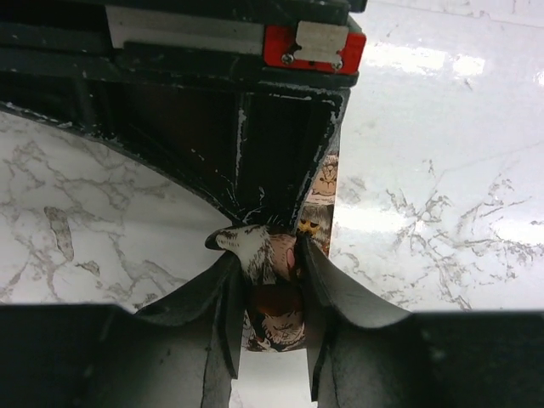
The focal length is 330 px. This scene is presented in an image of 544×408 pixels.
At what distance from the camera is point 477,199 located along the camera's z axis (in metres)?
0.157

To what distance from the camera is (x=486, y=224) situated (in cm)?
16.0

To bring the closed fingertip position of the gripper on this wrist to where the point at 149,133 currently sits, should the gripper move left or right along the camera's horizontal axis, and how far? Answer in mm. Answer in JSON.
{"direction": "left", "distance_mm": 36}

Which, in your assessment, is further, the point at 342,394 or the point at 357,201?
the point at 357,201

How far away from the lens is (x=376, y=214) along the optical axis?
157 millimetres

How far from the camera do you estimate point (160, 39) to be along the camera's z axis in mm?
64

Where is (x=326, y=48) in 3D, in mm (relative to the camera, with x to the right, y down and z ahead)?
(10, -30, 64)

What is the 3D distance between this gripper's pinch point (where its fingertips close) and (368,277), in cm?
5.2

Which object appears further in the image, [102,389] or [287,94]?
[287,94]

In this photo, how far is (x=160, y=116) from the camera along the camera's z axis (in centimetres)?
9.3

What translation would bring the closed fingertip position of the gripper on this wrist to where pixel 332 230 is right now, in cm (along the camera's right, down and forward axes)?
(2.8, -0.7, 0.8)

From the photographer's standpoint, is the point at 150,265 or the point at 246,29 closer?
the point at 246,29

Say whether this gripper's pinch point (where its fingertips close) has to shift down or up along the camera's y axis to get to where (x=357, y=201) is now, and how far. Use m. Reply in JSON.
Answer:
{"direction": "up", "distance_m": 0.021}

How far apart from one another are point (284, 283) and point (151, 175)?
77 millimetres

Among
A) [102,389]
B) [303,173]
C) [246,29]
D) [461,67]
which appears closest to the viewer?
[102,389]

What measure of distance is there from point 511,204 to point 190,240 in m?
0.153

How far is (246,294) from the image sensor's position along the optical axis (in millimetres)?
120

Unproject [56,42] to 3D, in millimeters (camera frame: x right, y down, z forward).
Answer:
(-43, -32, 64)

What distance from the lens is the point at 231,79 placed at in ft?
0.225

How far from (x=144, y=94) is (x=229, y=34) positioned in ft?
0.118

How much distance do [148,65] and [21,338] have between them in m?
0.053

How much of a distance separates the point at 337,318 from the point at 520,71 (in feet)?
0.479

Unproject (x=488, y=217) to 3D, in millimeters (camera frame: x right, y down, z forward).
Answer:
(102, 6, 159)

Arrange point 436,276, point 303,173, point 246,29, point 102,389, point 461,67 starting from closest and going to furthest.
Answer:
1. point 102,389
2. point 246,29
3. point 303,173
4. point 461,67
5. point 436,276

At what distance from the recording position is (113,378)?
36mm

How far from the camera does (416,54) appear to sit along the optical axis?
0.140m

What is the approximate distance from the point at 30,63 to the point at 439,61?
5.69 inches
